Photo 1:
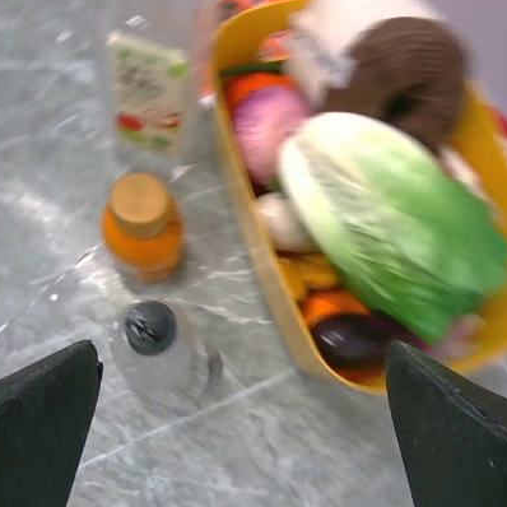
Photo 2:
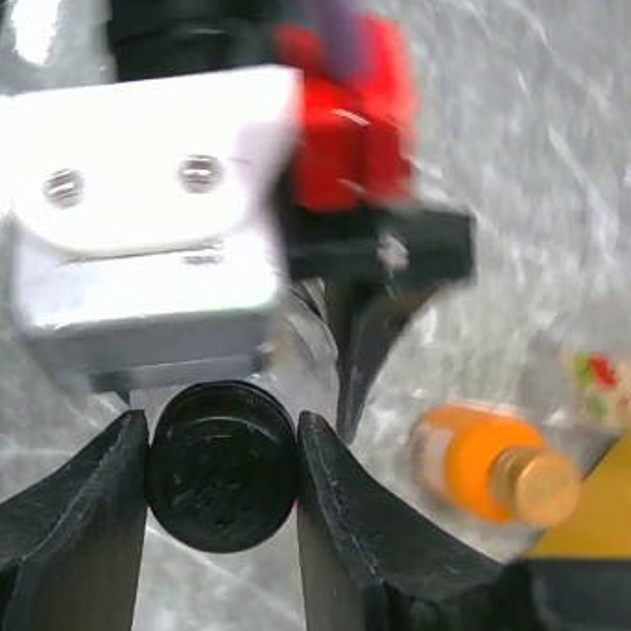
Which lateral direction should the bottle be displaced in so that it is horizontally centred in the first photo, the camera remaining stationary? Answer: Right.
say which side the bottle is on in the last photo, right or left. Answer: Right.
